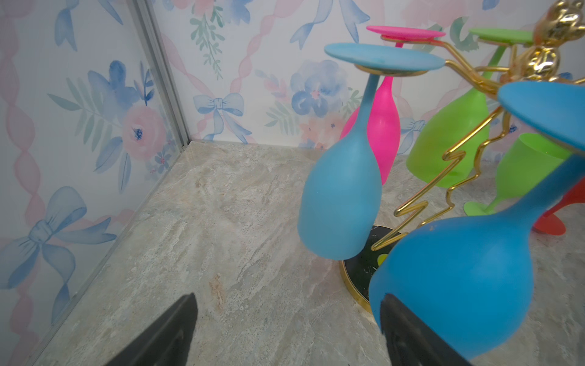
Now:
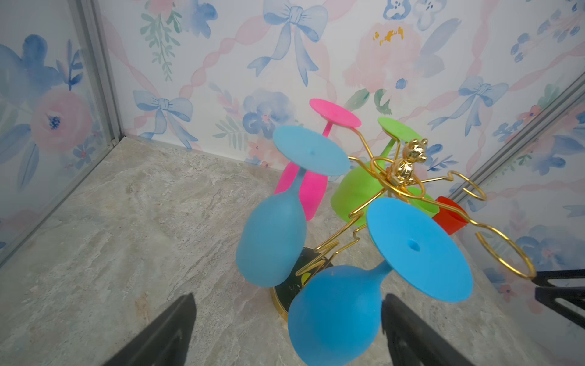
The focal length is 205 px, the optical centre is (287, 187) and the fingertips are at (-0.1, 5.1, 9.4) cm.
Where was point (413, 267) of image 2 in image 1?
out of view
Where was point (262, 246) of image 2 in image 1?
[327, 207]
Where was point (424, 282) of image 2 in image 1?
out of view
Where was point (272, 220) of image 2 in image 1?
[337, 170]
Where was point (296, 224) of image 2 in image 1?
[369, 174]
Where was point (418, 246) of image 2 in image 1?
out of view
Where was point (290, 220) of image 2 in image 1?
[361, 167]
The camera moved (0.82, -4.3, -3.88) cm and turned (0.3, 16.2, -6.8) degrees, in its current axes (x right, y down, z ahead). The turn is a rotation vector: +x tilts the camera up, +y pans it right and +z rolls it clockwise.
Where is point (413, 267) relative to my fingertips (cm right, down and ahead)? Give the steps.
Match in image 1: out of view, so can't triangulate
Estimated depth: about 12.7 cm
Right of the camera: about 7.8 cm
Down from the camera: about 4.6 cm
Offset = (right, down, depth) - fingertips = (7.8, 4.6, 12.7) - (-0.1, 5.1, 9.4) = (7.9, -0.5, 3.3) cm
Between the fingers? no
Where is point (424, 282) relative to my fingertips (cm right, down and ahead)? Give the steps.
Match in image 1: out of view, so can't triangulate
Estimated depth: about 12.0 cm
Right of the camera: about 8.0 cm
Down from the camera: about 5.2 cm
Offset = (right, down, depth) - fingertips = (8.0, 5.2, 12.0) - (-0.1, 5.1, 9.4) = (8.1, 0.1, 2.6) cm
Between the fingers? no
